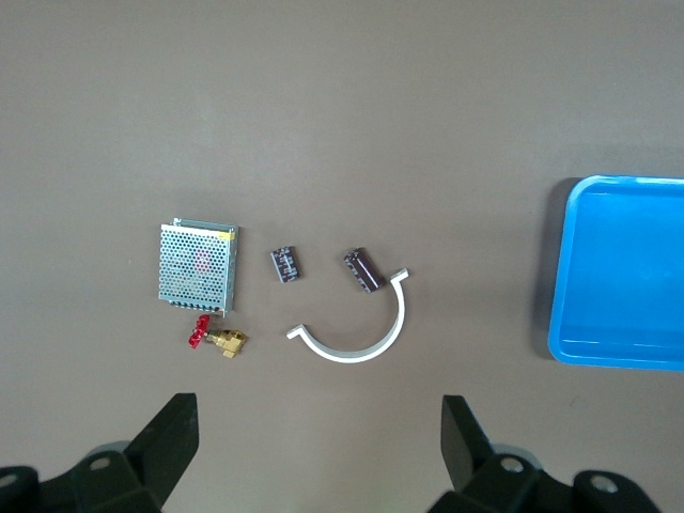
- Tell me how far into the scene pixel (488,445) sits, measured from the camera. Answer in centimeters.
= 11.5
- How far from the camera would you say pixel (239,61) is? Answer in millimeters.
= 565
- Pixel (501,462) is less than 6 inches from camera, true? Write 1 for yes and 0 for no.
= 1
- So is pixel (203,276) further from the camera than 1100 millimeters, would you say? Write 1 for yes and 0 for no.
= 0
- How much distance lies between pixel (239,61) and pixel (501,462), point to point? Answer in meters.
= 0.593
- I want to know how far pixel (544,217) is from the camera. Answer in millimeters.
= 578
